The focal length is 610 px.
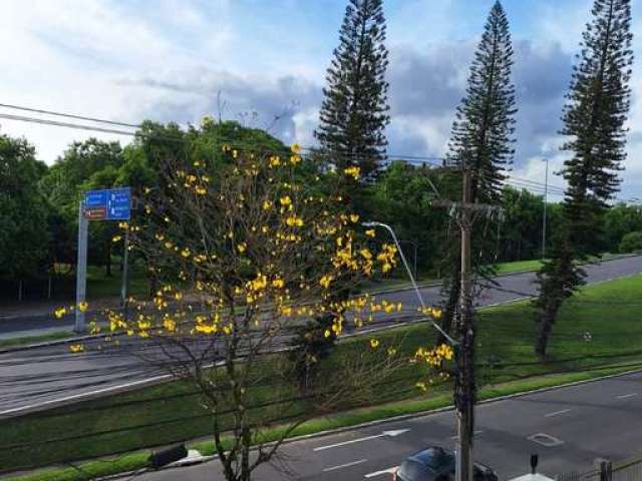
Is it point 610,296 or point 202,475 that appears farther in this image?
point 610,296

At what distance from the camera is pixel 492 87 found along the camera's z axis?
33062mm

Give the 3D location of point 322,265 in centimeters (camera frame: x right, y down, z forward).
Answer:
(3, 53, 1323)

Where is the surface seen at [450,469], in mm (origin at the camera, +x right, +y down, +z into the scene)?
(3131, 5524, 14656)

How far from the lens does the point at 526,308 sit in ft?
145

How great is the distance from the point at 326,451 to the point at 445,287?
52.4 feet

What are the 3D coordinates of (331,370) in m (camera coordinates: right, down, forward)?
(0.48, 5.92, 27.72)

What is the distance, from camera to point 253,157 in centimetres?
1300

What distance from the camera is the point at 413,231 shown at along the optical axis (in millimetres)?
65938

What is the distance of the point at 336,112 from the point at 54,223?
2556 cm

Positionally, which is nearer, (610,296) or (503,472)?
(503,472)

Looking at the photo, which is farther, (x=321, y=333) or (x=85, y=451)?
(x=321, y=333)

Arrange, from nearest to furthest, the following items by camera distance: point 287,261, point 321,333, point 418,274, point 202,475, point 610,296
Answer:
point 287,261 < point 202,475 < point 321,333 < point 610,296 < point 418,274

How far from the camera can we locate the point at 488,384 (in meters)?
28.3

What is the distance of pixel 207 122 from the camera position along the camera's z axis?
12172mm

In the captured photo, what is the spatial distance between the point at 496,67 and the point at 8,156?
31.3 m

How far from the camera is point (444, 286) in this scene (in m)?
32.8

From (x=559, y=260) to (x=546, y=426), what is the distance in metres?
15.0

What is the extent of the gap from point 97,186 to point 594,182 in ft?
112

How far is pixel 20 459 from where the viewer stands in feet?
57.3

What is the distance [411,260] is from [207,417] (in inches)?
1799

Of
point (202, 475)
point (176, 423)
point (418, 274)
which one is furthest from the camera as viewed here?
point (418, 274)

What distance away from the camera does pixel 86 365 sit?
81.9 ft
